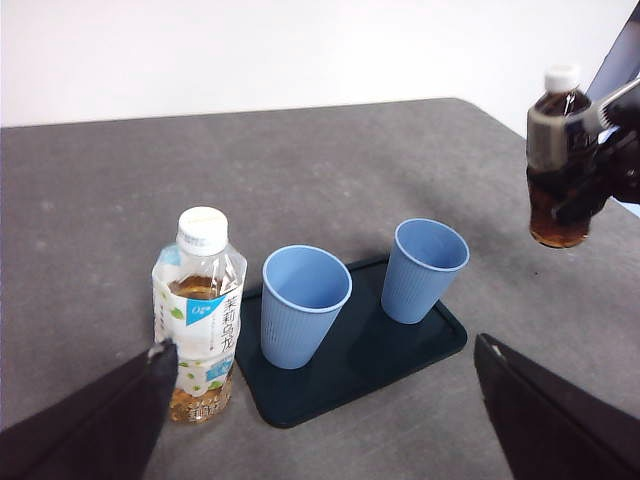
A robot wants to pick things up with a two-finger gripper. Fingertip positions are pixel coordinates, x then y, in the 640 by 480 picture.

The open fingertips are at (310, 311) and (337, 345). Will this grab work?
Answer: Yes

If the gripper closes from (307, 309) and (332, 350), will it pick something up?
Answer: Yes

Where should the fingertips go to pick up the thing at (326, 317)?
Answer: [[251, 296], [344, 323]]

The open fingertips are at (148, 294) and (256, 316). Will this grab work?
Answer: No

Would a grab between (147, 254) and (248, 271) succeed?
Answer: Yes

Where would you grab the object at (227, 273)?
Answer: [[146, 256], [248, 274]]

